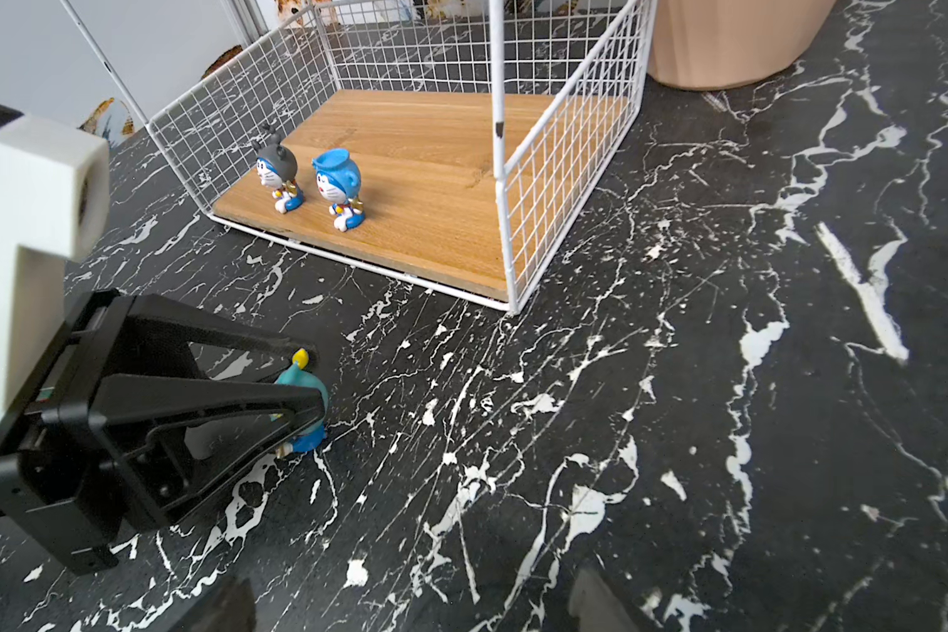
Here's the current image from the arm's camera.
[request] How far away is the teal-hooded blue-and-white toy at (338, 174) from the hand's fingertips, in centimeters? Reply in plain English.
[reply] The distance from the fingertips to the teal-hooded blue-and-white toy at (338, 174) is 23.7 centimeters.
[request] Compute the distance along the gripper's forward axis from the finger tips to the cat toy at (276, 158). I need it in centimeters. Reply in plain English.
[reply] In the gripper's forward direction, the gap from the tips to the cat toy at (276, 158) measures 26.5 centimeters.
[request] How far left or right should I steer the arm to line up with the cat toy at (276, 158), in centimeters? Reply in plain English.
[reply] To line the gripper up with the cat toy at (276, 158), it needs to move 10.3 centimeters to the left.
